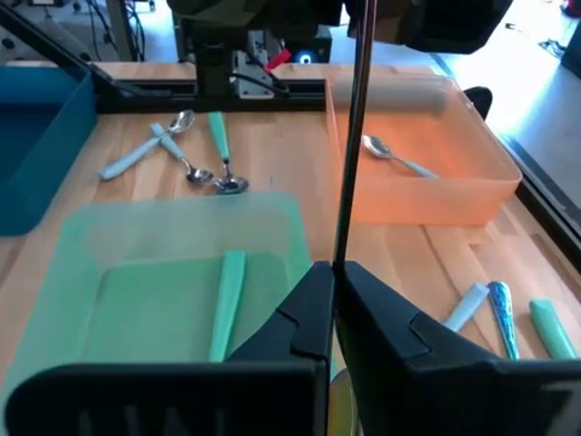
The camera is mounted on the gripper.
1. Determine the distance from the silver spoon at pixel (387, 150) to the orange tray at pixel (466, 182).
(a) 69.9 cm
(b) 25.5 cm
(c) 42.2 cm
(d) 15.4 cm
(d)
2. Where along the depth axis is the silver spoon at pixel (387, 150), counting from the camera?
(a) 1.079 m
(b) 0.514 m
(b)
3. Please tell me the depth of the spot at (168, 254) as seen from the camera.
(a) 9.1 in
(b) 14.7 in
(b)
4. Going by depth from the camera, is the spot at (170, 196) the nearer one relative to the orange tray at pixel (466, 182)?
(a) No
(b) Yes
(a)
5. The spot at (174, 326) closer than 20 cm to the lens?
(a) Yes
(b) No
(b)
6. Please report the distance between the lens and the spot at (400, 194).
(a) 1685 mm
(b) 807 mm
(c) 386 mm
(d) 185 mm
(c)
